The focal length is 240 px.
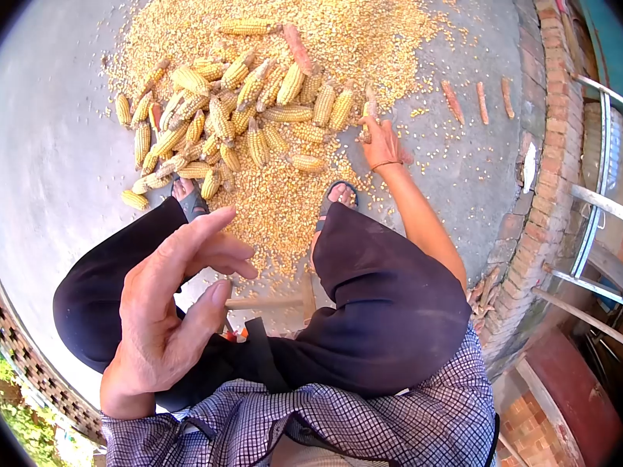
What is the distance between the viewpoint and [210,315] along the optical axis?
0.126 m

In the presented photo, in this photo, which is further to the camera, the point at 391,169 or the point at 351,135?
the point at 351,135

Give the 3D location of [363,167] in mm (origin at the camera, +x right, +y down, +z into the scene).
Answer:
(133, -169, 586)

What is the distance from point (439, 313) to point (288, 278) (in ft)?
1.863

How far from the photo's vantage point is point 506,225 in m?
0.720

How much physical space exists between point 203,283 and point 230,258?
62.4 centimetres

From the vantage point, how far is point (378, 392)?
23.0 centimetres

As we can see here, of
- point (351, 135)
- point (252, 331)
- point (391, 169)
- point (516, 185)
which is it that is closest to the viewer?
point (252, 331)

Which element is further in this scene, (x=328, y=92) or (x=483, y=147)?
(x=483, y=147)

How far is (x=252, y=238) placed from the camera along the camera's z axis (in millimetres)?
645

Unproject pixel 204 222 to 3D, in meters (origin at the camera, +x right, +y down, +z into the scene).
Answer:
(-0.058, -0.006, 0.121)

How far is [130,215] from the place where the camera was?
58.3 centimetres

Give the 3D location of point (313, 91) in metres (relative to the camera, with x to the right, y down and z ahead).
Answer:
(0.003, -0.309, 0.458)

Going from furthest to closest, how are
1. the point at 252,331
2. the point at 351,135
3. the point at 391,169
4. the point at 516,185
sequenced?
the point at 516,185
the point at 351,135
the point at 391,169
the point at 252,331

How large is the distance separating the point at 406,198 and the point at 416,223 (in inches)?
2.06

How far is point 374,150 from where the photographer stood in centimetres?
45.5

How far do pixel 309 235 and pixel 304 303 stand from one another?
183 mm

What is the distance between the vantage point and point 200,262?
0.151 meters

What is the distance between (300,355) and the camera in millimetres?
333

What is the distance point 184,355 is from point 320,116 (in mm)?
518

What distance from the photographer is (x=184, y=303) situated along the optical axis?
743 millimetres

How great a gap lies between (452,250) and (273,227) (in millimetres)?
448
